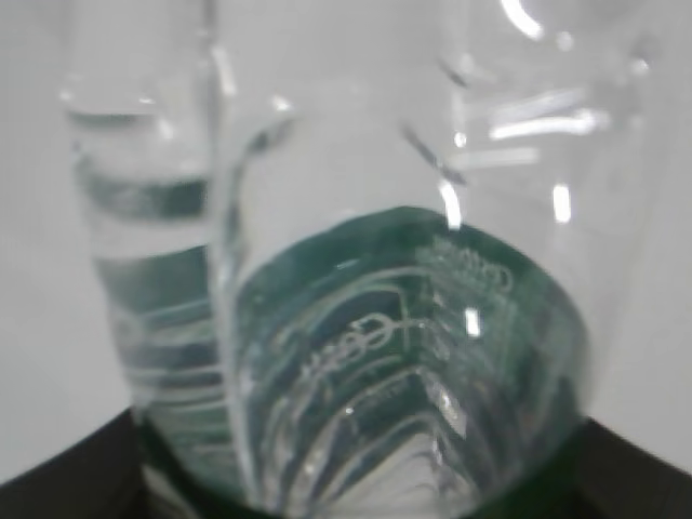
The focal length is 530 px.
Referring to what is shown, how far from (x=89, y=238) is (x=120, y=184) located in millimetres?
37

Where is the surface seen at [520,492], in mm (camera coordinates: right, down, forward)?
(26, 38, 81)

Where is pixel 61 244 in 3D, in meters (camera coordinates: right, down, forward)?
(-0.161, 0.003, 0.299)

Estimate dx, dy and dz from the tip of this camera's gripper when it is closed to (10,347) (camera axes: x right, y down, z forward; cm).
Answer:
(-17.5, 3.1, 15.7)

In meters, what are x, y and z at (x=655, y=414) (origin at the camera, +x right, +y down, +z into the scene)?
(0.189, 0.108, 0.329)

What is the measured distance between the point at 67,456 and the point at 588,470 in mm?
68

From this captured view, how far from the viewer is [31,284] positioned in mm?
286

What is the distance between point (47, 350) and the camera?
29.8cm

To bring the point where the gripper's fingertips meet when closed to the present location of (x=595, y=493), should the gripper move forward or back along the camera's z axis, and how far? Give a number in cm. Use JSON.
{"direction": "back", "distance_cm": 5.9}

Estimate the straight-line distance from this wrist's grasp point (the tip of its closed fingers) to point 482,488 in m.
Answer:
0.04

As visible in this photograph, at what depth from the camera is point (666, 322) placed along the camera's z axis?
1.088 feet

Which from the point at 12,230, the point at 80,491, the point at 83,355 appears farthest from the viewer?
the point at 83,355

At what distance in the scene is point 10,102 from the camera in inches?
10.45

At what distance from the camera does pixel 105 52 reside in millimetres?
298

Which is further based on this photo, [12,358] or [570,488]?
[12,358]

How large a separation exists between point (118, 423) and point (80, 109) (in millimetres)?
264

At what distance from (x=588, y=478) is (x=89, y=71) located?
1.025 feet

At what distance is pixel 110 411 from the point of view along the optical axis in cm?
34.4

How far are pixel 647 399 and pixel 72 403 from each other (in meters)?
0.35

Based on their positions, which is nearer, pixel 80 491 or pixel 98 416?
pixel 80 491

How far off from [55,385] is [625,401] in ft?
1.11

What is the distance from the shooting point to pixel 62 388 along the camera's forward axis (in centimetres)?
31.0

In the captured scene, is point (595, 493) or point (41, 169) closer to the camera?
point (595, 493)

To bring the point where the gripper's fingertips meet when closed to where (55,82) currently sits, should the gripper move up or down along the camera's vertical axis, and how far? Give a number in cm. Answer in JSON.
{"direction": "up", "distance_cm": 10.9}

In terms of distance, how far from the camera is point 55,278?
0.30 metres

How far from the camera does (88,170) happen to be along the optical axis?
305 millimetres

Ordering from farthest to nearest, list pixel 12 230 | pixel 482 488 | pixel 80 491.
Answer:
pixel 12 230, pixel 482 488, pixel 80 491
